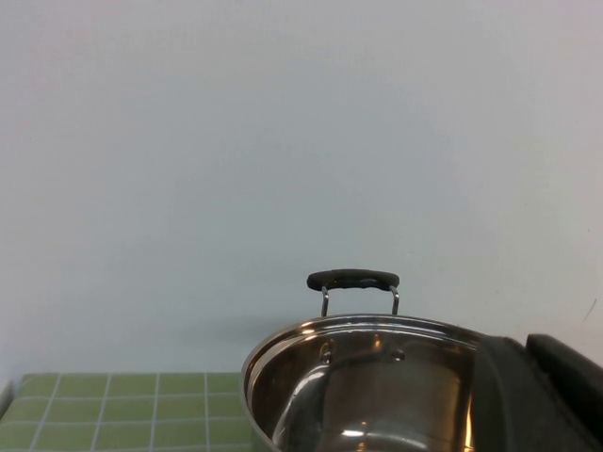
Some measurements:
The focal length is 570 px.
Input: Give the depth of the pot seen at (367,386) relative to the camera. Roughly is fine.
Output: 47cm, roughly.
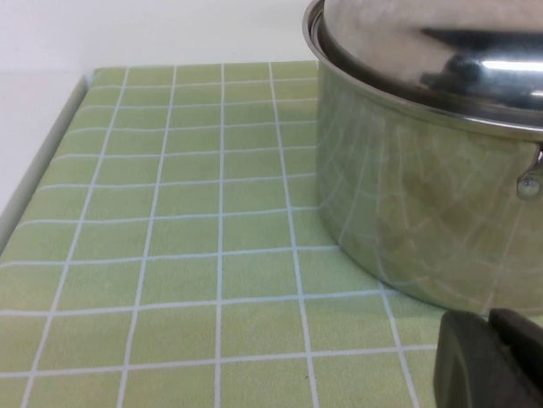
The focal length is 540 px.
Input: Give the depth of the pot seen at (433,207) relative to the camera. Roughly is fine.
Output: 26cm, roughly.
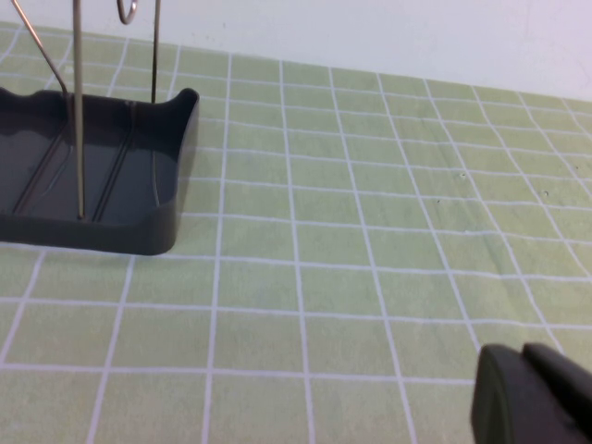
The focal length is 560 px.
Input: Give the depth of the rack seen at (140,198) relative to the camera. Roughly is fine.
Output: 38cm, roughly.
